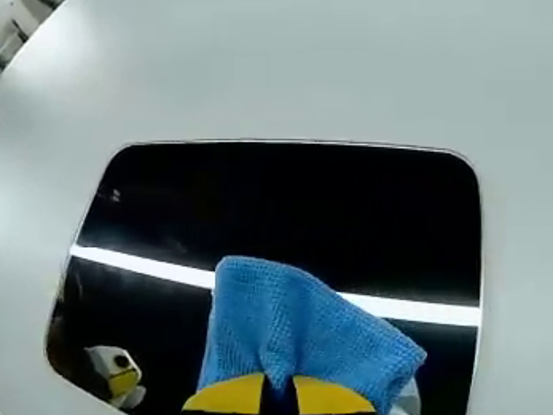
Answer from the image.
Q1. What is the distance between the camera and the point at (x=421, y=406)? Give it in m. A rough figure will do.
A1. 0.11

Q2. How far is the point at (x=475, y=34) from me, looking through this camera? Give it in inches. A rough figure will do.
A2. 8

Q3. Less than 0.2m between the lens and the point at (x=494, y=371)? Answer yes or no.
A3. Yes

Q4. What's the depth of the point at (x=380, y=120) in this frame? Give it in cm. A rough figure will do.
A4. 18

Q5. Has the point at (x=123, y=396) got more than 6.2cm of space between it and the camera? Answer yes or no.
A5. Yes

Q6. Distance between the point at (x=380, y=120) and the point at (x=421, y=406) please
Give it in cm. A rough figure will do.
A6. 15

